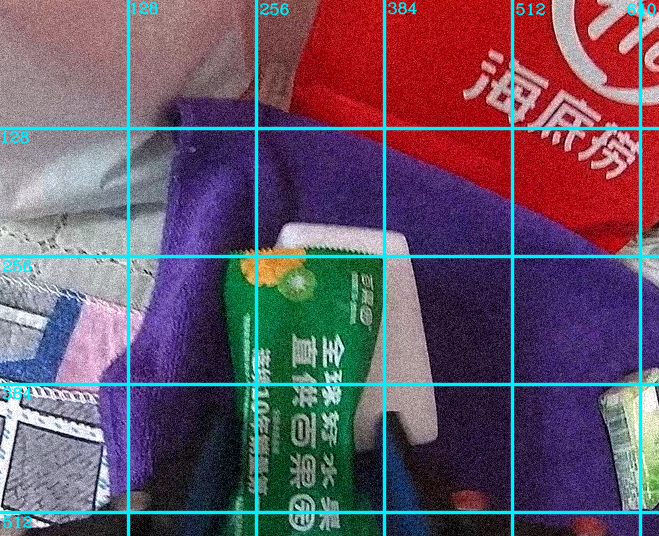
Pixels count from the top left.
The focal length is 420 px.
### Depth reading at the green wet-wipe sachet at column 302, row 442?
About 4.3 inches.

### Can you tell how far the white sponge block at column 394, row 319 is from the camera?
About 5.6 inches.

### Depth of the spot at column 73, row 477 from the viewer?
About 4.3 inches.

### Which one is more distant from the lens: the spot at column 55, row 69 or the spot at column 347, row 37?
The spot at column 347, row 37.

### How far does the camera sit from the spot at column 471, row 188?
About 7.5 inches.

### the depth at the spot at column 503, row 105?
About 6.2 inches.

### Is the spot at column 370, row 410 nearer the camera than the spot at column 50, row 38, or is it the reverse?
The spot at column 50, row 38.

